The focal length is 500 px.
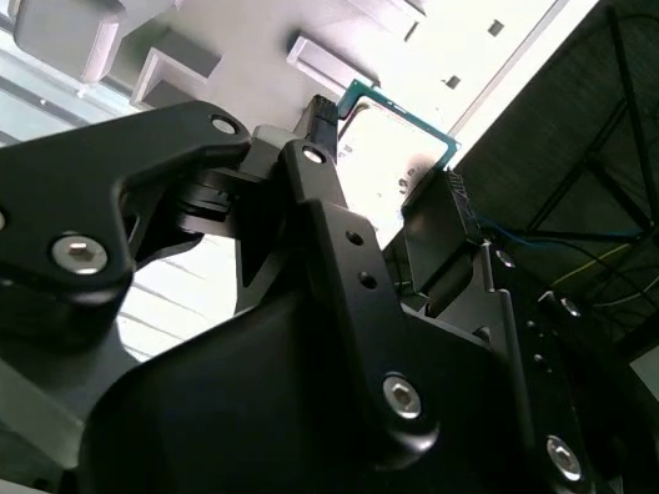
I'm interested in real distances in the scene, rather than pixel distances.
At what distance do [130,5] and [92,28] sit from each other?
0.045m

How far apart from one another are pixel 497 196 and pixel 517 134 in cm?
17.7

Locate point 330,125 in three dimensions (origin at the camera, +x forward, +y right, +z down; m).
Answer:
(0.135, 0.000, -0.033)

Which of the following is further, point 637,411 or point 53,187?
point 637,411

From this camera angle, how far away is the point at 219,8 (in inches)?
11.37

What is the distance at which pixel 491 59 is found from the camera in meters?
0.309

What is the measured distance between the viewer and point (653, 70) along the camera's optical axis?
111.8cm

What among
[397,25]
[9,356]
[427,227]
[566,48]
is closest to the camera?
[9,356]

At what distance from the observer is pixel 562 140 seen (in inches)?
48.00

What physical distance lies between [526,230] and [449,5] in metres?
1.125

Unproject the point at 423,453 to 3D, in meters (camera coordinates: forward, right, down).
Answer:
(0.065, 0.013, 0.028)

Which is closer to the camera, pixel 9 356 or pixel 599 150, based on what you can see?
pixel 9 356

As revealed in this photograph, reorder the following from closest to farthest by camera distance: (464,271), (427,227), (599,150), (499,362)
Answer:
(499,362) → (464,271) → (427,227) → (599,150)

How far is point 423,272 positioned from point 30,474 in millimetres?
2383

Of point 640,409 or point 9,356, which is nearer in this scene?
point 9,356

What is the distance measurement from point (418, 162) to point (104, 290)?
110mm

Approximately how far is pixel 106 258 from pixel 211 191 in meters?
0.041

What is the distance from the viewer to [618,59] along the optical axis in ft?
3.408

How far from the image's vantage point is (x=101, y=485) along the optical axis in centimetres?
5.3

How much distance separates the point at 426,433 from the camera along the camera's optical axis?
0.065 m

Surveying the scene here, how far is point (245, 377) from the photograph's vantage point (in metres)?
0.067

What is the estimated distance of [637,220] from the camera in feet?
3.466

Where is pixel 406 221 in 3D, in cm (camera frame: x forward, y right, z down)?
(16.3, 2.5, -0.8)
